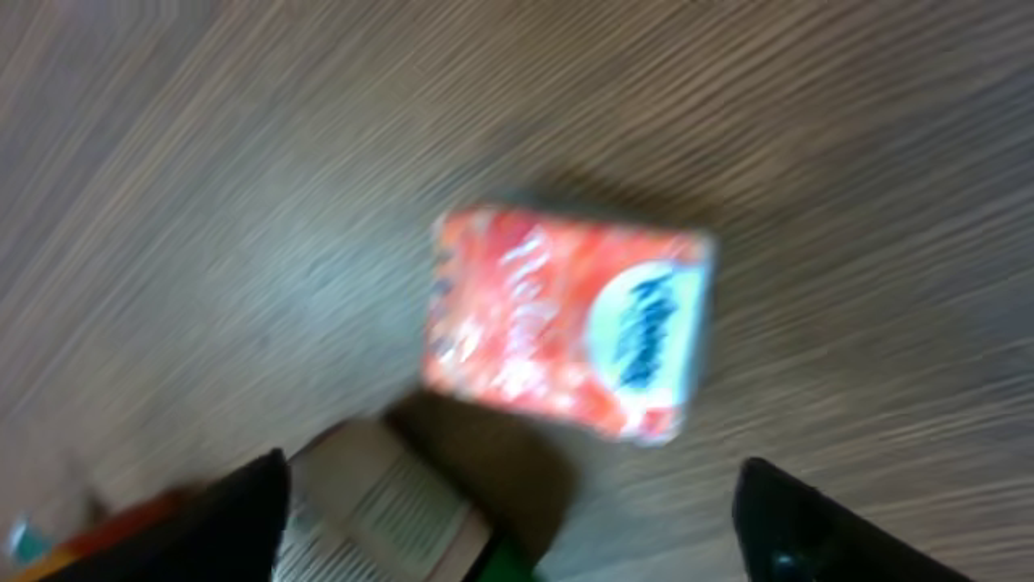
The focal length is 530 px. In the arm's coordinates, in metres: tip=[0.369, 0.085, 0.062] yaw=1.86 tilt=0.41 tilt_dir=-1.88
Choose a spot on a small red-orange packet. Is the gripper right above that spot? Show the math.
Small red-orange packet: at (564, 338)
Spot straight below the gripper: (571, 389)
Error right in the picture ≈ -0.002 m
Error up in the picture ≈ 0.014 m
Picture right, in the arm's axes = (cos(yaw), sin(yaw)) = (cos(1.86), sin(1.86)) = (-0.285, 0.958)
Picture up, in the arm's axes = (-sin(yaw), cos(yaw)) = (-0.958, -0.285)
Move = error right × picture right + error up × picture up = -0.002 × (-0.285, 0.958) + 0.014 × (-0.958, -0.285) = (-0.013, -0.006) m
Target = tip + move = (0.369, 0.085) + (-0.013, -0.006) = (0.356, 0.079) m
Distance to move = √((-0.013)² + (-0.006)²) = 0.014 m
Lined up (within 0.02 m)? 0.014 < 0.02, so yes
